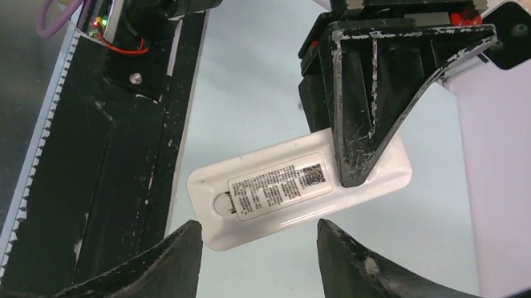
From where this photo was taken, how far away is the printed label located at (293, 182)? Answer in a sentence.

I'd say 19.1 cm.

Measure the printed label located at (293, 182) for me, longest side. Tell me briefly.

Somewhere around 5.5 cm.

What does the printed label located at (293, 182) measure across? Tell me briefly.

Maybe 2.3 cm.

